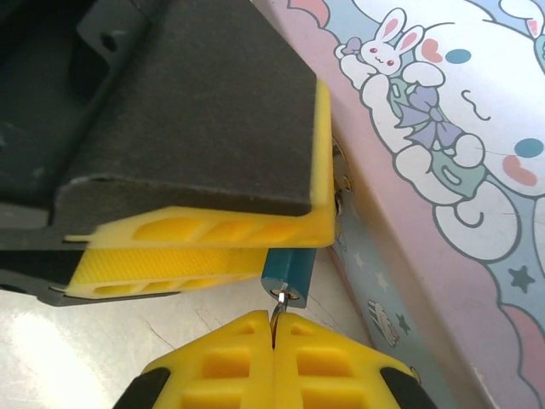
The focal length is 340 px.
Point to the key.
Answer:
[280, 300]

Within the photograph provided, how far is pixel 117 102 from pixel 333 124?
6.3cm

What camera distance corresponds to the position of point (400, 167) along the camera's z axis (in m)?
0.086

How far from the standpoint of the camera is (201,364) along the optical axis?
0.069 meters

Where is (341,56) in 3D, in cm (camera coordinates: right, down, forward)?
(2.2, -4.6, 10.2)

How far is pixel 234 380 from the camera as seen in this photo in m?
0.060

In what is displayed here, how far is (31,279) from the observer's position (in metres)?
0.072

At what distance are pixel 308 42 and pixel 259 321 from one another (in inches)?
3.40

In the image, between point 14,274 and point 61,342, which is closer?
point 14,274

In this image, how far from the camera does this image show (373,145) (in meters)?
0.090

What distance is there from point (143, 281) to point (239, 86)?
5.5cm

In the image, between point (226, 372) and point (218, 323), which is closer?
point (226, 372)

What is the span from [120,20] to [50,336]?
0.142 metres

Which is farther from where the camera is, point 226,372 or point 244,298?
point 244,298

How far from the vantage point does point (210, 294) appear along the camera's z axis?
0.148 m

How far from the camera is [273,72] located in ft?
0.228

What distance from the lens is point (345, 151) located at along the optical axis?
94 millimetres

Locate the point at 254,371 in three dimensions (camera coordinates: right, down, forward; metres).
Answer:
(-0.003, 0.032, 0.063)
